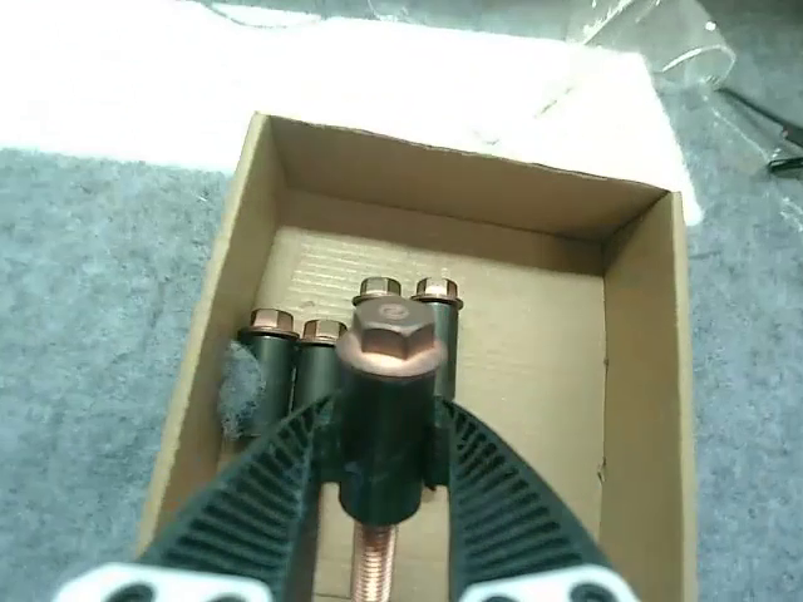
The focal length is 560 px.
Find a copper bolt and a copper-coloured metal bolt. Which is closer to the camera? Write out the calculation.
Copper bolt: at (374, 542), depth ≈ 12.1 cm
Copper-coloured metal bolt: at (372, 285), depth ≈ 20.4 cm
Compare the depths: 12.1 < 20.4
Closer: copper bolt
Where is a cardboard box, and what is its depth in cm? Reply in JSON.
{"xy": [567, 262], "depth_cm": 23.7}
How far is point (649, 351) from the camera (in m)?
0.195
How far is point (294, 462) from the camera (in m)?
0.100
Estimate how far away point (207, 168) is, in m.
0.231
